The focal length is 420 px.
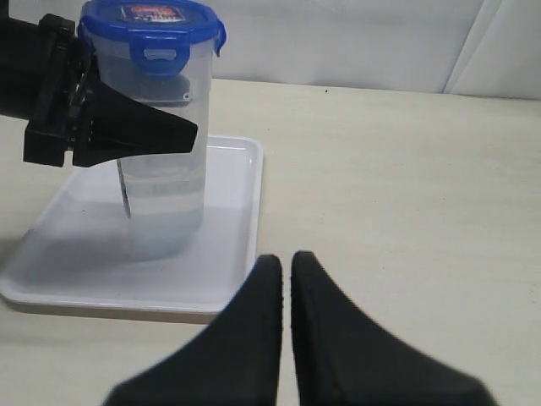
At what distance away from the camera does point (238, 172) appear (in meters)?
0.467

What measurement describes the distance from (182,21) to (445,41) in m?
0.510

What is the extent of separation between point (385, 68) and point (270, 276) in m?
0.629

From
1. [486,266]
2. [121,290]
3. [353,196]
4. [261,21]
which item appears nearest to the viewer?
[121,290]

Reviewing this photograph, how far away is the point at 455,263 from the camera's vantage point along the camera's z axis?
0.382 meters

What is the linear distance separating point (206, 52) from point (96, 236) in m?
0.204

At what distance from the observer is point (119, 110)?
0.794ft

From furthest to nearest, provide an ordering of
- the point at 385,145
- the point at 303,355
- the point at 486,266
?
1. the point at 385,145
2. the point at 486,266
3. the point at 303,355

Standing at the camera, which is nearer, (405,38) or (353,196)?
(353,196)

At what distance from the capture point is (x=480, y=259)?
39.0 cm

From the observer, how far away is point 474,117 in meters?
0.641

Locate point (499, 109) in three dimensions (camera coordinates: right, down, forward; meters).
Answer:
(0.369, -0.123, 0.676)

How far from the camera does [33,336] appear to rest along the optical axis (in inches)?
11.34

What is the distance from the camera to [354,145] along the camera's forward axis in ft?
1.774

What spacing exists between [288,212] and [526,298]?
0.719 feet

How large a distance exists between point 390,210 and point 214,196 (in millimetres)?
184

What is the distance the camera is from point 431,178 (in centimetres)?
49.6

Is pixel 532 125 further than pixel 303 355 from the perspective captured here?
Yes

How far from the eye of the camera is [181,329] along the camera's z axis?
0.994 feet

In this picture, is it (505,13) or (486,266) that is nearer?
(486,266)

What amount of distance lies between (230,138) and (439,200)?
0.821 ft

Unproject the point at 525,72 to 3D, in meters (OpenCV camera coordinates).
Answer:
(0.396, -0.176, 0.651)

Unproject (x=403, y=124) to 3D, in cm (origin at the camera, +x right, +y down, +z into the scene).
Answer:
(19.3, -8.8, 60.3)
